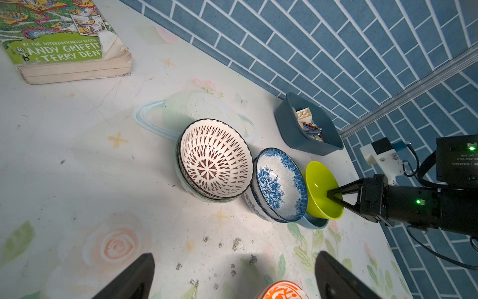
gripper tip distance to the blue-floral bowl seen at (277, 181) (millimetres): 257
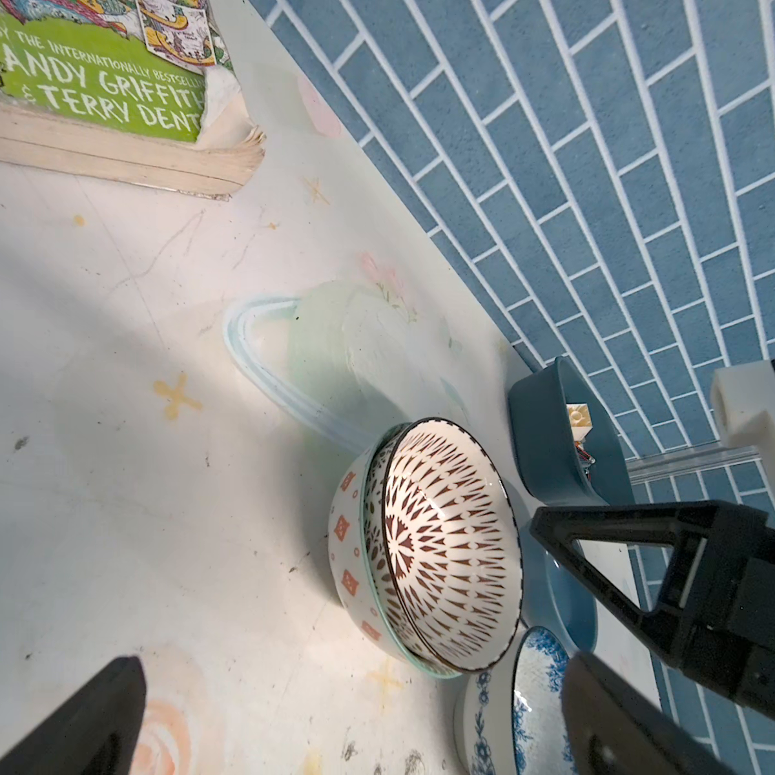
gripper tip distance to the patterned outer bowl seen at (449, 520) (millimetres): 178
